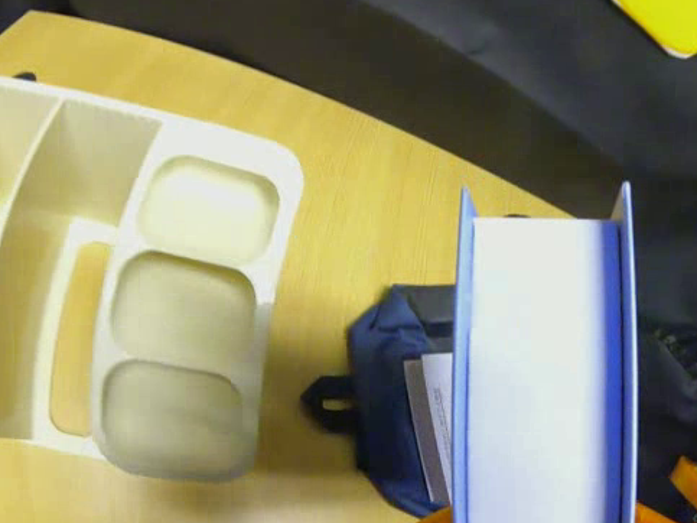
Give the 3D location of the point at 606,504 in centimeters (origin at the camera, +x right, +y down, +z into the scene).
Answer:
(5.2, 6.2, 7.6)

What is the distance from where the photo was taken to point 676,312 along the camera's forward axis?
64.8 cm

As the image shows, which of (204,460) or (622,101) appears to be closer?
(204,460)

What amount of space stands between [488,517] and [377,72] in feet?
1.826

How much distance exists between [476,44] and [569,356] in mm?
492

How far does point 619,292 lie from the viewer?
3.57 inches

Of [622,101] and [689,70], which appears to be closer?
[689,70]

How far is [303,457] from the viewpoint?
384mm

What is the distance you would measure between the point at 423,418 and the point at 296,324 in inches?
6.29

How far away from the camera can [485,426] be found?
0.092 m

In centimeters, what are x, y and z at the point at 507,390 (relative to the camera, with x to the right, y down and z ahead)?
(3.4, 3.3, 9.3)

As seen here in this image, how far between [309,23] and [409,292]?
0.377 meters

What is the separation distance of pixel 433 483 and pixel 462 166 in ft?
1.592

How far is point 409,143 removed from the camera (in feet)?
2.029

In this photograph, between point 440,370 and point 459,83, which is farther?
point 459,83

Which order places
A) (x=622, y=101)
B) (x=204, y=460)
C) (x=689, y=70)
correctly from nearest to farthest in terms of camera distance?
(x=204, y=460), (x=689, y=70), (x=622, y=101)

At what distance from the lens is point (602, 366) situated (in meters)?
0.086

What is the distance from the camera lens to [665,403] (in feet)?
0.764

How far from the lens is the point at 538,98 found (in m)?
0.510

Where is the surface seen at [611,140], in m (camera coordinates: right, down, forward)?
(0.330, -0.195, 0.519)

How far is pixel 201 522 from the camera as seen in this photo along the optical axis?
1.041ft

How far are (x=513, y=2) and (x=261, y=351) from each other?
1.480ft

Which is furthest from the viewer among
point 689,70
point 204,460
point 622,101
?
point 622,101
